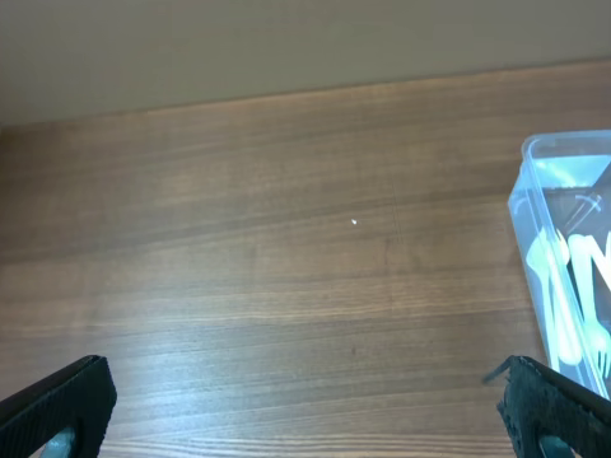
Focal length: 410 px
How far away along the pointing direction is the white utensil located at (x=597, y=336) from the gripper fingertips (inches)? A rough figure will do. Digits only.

10

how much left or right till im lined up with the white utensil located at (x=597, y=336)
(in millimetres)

293 right

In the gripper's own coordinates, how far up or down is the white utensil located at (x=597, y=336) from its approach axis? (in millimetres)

209 down

